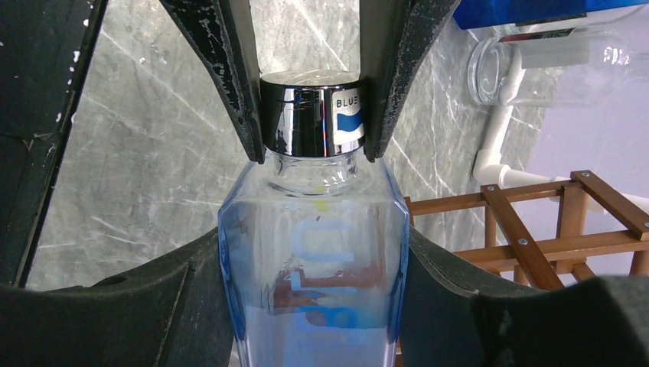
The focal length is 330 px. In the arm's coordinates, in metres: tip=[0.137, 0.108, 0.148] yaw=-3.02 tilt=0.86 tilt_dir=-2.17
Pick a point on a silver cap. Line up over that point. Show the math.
Silver cap: at (311, 99)
Where the gripper would land: (211, 167)
Gap right in the picture ≈ -0.027 m, ignoring height (the point only appears right of the landing spot because of the viewpoint)
Gap up in the picture ≈ 0.055 m
Picture right, in the arm's axes = (cos(yaw), sin(yaw)) = (cos(-3.02), sin(-3.02)) = (-0.993, -0.121)
Picture up, in the arm's axes = (-sin(yaw), cos(yaw)) = (0.121, -0.993)
Move = gap right × picture right + gap up × picture up = -0.027 × (-0.993, -0.121) + 0.055 × (0.121, -0.993) = (0.033, -0.051) m
Target = tip + move = (0.137, 0.108) + (0.033, -0.051) = (0.170, 0.057) m
Distance to move = √(0.033² + (-0.051)²) = 0.061 m
Lined up before the move (within 0.02 m)? 0.061 ≥ 0.02, so no
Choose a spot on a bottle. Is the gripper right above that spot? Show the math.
Bottle: at (314, 215)
Where the gripper would land: (211, 167)
Gap right in the picture ≈ -0.028 m, ignoring height (the point only appears right of the landing spot because of the viewpoint)
Gap up in the picture ≈ 0.022 m, ignoring height (the point only appears below the landing spot because of the viewpoint)
Picture right, in the arm's axes = (cos(yaw), sin(yaw)) = (cos(-3.02), sin(-3.02)) = (-0.993, -0.121)
Picture up, in the arm's axes = (-sin(yaw), cos(yaw)) = (0.121, -0.993)
Move = gap right × picture right + gap up × picture up = -0.028 × (-0.993, -0.121) + 0.022 × (0.121, -0.993) = (0.030, -0.018) m
Target = tip + move = (0.137, 0.108) + (0.030, -0.018) = (0.167, 0.090) m
Distance to move = √(0.030² + (-0.018)²) = 0.035 m
Lined up (within 0.02 m)? 0.035 ≥ 0.02, so no
